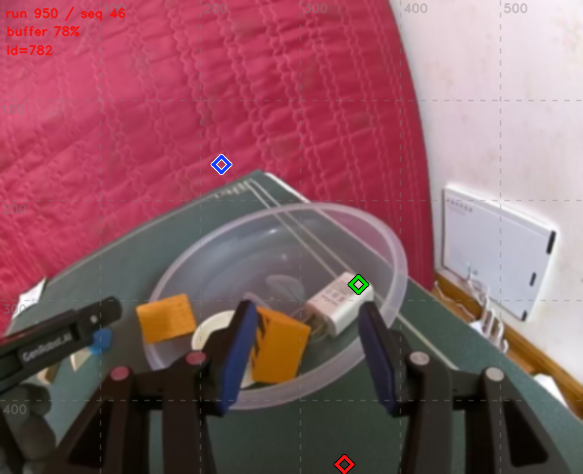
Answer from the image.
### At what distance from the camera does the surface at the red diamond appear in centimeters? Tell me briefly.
The camera is 10.4 cm from the surface at the red diamond.

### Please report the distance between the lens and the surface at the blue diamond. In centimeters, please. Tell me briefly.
56.2 cm, roughly.

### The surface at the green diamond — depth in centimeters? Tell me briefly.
About 18.8 cm.

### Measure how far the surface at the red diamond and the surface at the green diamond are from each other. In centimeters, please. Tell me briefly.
Looks like 12.5 cm.

